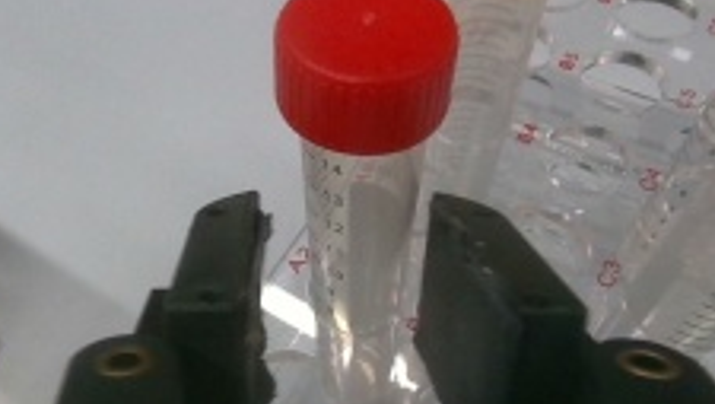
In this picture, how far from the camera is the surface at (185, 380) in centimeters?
7.2 centimeters
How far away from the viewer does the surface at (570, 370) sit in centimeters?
7.3 centimeters
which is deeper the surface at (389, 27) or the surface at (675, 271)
the surface at (675, 271)
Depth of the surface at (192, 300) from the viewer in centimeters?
7.2 centimeters
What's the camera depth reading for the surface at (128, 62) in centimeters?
26.0 centimeters
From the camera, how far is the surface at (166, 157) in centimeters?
23.2 centimeters
